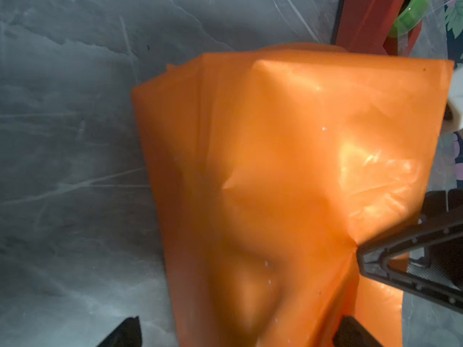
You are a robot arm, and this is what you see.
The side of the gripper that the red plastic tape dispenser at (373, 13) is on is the right.
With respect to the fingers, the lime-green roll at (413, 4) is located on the right.
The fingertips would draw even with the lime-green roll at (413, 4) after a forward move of 214 millimetres.
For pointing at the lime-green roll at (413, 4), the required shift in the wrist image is up.
